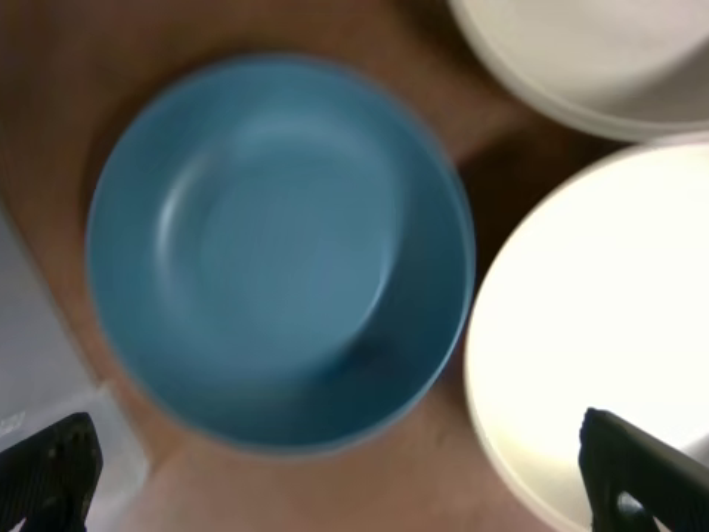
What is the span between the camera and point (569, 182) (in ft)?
0.799

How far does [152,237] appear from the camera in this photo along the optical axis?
0.278 m

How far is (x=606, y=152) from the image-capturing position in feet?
0.871

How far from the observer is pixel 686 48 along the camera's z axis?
256 mm

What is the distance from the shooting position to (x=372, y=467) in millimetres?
299

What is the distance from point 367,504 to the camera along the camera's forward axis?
0.303 m

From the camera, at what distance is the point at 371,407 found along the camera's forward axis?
0.270m

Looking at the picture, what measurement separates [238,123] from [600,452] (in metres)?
0.239

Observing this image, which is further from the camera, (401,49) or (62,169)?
(62,169)

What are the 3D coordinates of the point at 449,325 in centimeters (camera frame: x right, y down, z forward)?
(5.0, 3.1, 25.5)

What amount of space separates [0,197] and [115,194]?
0.116 m

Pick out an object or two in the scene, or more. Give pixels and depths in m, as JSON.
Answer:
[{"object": "large white plate", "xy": [643, 325], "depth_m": 0.274}, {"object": "cream bowl", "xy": [613, 59], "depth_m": 0.259}, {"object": "blue bowl", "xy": [281, 251], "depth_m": 0.288}]

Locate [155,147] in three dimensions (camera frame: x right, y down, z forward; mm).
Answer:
(-108, -64, 253)

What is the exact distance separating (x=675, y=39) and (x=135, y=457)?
1.326ft

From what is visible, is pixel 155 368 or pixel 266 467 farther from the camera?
pixel 266 467

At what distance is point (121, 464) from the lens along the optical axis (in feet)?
1.037

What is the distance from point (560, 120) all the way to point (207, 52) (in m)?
0.200

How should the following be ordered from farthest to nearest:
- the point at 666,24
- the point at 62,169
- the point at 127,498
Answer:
the point at 127,498 → the point at 62,169 → the point at 666,24
